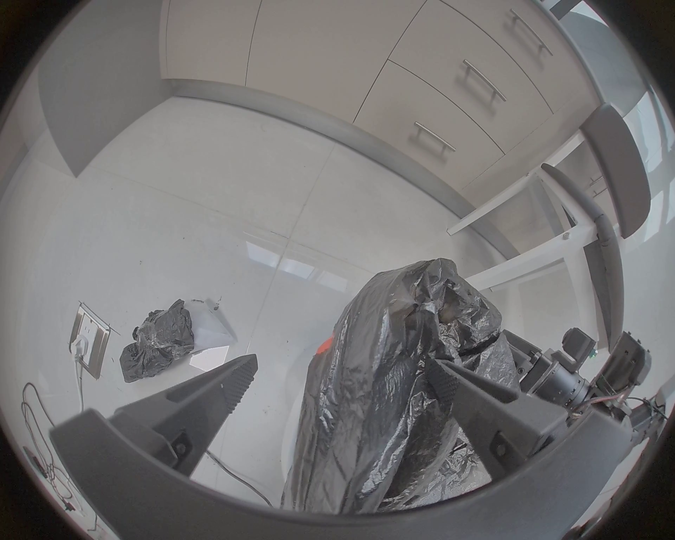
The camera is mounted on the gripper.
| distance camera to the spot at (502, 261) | 808 millimetres. |
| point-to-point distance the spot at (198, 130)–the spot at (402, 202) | 719 millimetres. |
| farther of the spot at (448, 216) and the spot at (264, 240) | The spot at (448, 216). |
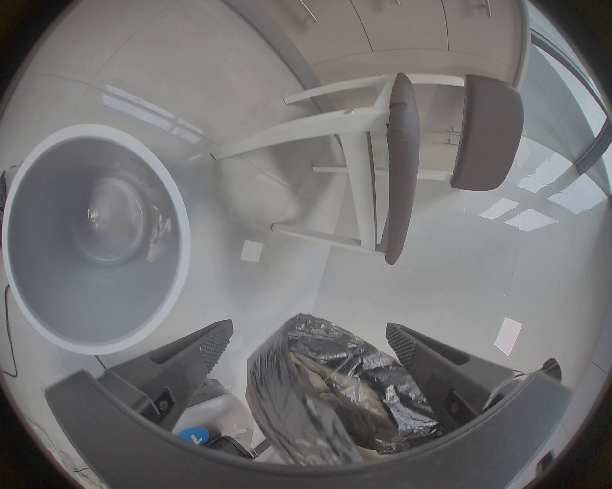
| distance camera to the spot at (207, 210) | 400 millimetres. |
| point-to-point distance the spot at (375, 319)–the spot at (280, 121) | 1137 millimetres. |
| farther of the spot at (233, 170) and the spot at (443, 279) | The spot at (443, 279). |
